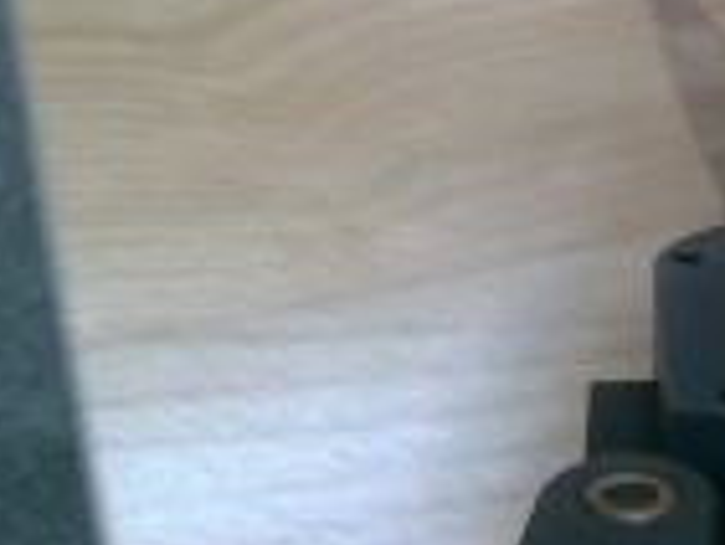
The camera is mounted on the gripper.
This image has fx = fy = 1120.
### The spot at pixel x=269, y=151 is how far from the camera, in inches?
The depth is 4.9 in.

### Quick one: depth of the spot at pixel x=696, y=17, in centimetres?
13.4 cm from the camera.

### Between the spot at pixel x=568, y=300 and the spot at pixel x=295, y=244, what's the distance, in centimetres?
~2.9 cm

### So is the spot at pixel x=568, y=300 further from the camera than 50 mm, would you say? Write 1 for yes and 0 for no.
1

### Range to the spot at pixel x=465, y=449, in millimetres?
Looks like 112 mm.

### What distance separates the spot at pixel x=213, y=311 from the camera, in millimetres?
Around 118 mm.

